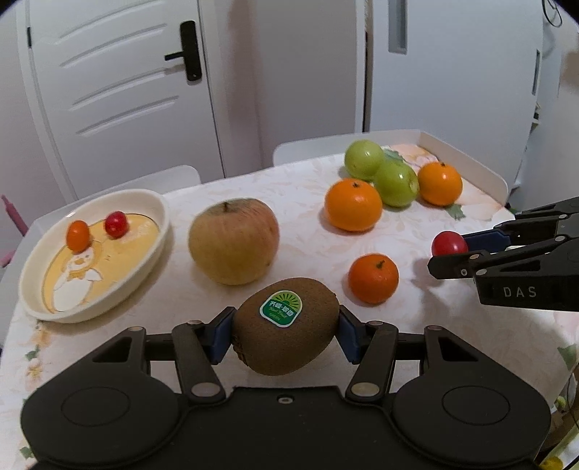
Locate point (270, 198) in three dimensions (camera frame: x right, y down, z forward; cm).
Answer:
(-2.2, -4.3, 31.9)

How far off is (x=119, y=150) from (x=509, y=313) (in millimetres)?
1337

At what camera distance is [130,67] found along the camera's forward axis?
2.636 feet

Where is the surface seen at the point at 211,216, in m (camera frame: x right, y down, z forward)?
(-0.058, -0.014, 0.194)

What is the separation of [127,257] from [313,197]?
0.724 ft

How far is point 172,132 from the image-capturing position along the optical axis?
105.1 cm

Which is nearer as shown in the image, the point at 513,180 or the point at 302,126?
the point at 302,126

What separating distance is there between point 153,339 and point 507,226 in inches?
9.35

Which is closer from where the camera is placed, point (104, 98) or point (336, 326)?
point (336, 326)

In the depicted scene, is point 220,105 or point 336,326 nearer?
point 336,326

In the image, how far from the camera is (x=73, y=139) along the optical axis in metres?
0.857

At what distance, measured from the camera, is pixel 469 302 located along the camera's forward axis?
0.189m

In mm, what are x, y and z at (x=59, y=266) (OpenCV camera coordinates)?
(-273, 33, 233)

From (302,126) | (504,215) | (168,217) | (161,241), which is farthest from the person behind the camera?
(302,126)

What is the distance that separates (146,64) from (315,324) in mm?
1184

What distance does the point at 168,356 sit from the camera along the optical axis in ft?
0.296

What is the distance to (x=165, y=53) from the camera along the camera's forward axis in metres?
0.827

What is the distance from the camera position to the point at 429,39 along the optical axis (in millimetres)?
382

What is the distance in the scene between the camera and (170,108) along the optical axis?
0.984 m

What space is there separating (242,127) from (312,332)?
1.194 metres

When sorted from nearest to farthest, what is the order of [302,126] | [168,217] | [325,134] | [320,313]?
[320,313]
[168,217]
[325,134]
[302,126]

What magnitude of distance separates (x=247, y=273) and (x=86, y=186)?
126.7 centimetres

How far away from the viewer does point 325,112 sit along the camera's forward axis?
0.547 meters
